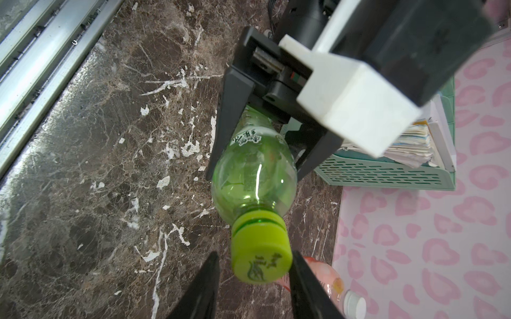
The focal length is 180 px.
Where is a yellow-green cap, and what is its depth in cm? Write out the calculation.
Pixel: (261, 255)
Endpoints: (231, 251), (289, 242)
Apparent size = sqrt((289 - 231)^2 + (251 - 242)^2) = 59 px
Real size: about 2.7 cm
Depth = focal length * real size / apparent size = 180 * 2.7 / 59 = 8.2 cm
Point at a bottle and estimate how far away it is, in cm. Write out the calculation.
Pixel: (254, 174)
Endpoints: (211, 192), (294, 197)
Apparent size = sqrt((294 - 211)^2 + (197 - 192)^2) = 83 px
Real size: about 5.4 cm
Depth = focal length * real size / apparent size = 180 * 5.4 / 83 = 11.7 cm
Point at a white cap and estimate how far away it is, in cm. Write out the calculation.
Pixel: (355, 306)
Endpoints: (343, 304), (366, 304)
Apparent size = 366 - 343 = 23 px
Real size: about 3.2 cm
Depth = focal length * real size / apparent size = 180 * 3.2 / 23 = 25.0 cm
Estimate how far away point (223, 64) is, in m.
0.380
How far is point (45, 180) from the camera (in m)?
0.222
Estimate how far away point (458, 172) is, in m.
0.459
